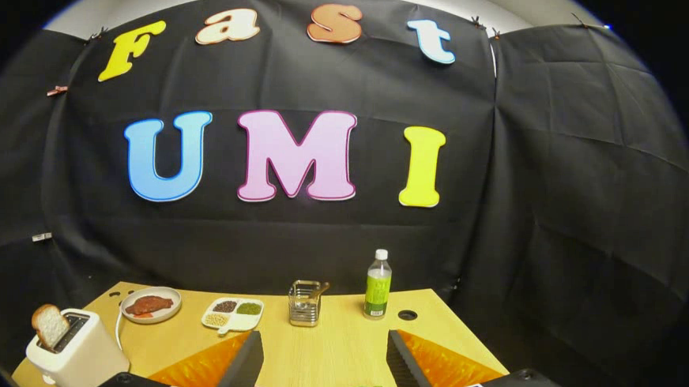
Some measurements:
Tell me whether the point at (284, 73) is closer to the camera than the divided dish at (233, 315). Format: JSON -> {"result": false}
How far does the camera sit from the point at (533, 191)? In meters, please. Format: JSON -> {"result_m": 0.778}
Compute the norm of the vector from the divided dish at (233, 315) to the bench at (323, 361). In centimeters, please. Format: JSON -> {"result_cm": 28.3}
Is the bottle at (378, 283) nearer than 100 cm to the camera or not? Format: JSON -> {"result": true}
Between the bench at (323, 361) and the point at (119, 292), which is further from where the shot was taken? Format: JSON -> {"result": "point at (119, 292)"}
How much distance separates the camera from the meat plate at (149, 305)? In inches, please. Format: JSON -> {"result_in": 20.5}
